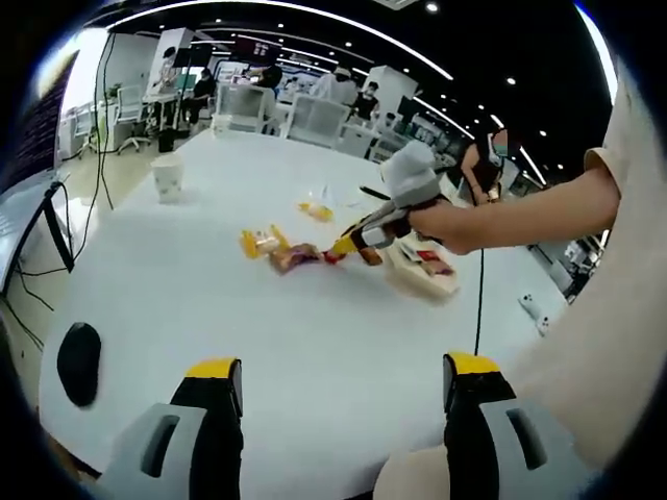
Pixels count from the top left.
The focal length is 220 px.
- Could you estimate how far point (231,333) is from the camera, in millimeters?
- I'd estimate 224mm.
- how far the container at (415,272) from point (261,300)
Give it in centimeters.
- roughly 30.8cm
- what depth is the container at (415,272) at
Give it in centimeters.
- It's about 43.7cm away.
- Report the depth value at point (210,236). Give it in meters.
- The depth is 0.322m.
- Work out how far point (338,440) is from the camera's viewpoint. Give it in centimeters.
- Approximately 17.1cm.
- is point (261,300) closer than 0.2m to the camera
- No.
